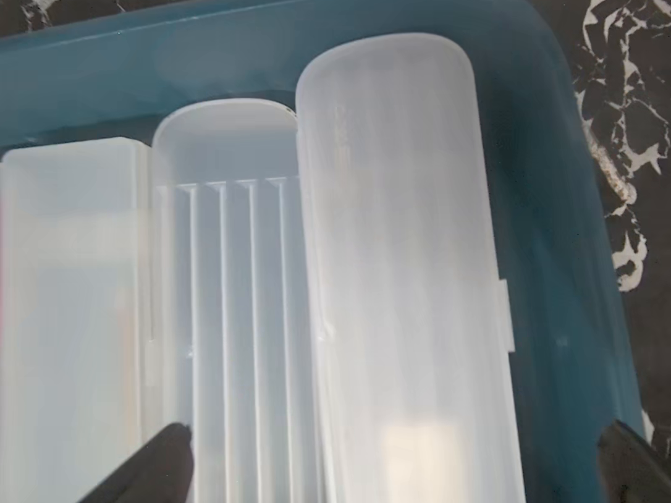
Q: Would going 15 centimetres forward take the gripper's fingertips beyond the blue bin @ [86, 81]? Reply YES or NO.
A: YES
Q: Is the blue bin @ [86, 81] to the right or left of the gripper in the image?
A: left
